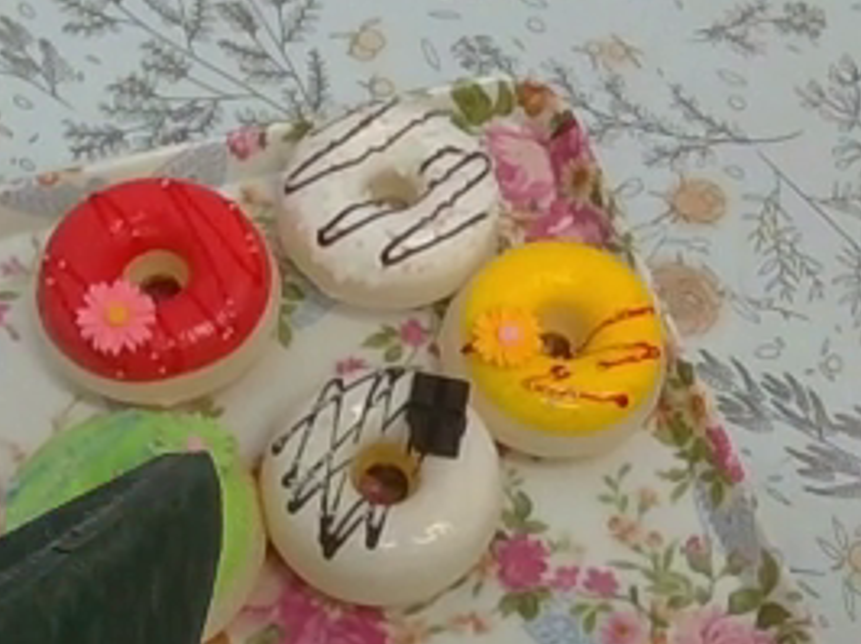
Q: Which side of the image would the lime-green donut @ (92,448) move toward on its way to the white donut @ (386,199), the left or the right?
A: Right
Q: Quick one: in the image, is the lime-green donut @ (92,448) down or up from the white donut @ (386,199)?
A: Down
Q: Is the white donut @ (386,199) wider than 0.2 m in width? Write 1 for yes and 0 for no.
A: 0
